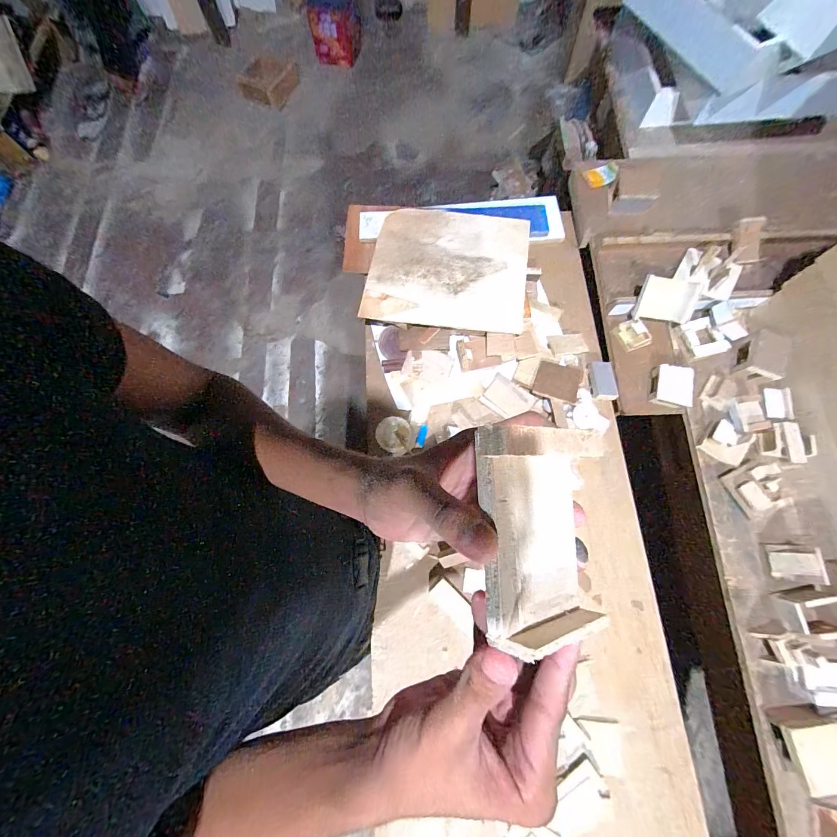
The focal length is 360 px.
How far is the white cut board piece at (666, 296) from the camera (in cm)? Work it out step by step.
Opposite edges: (637, 296), (696, 305)
Physical span ≈ 12.5 cm
Apparent span = √((696 - 637)² + (305 - 296)²) = 60 px
Depth = focal length · physical span / apparent span = 360 · 12.5 / 60 = 75.0 cm
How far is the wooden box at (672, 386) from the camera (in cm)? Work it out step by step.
Opposite edges: (672, 365), (673, 407)
Physical span ≈ 8.7 cm
Apparent span = √((673 - 672)² + (407 - 365)²) = 42 px
Depth = focal length · physical span / apparent span = 360 · 8.7 / 42 = 74.6 cm
